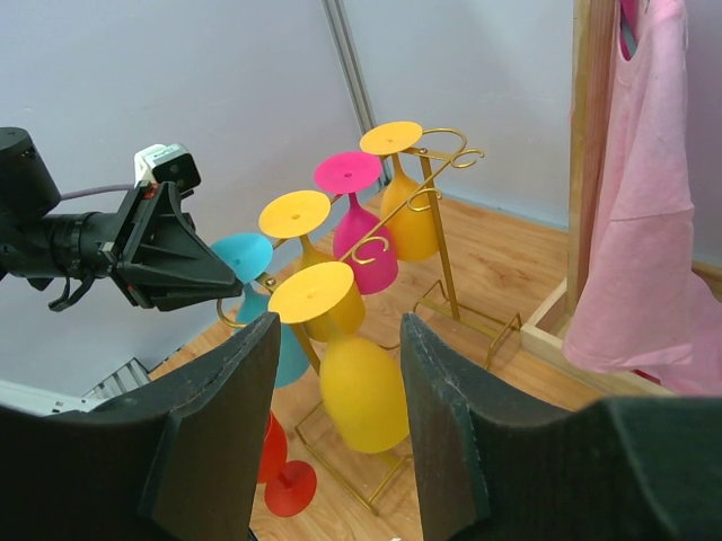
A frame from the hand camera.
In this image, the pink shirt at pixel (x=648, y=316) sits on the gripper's right.
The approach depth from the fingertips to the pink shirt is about 5.1 in.
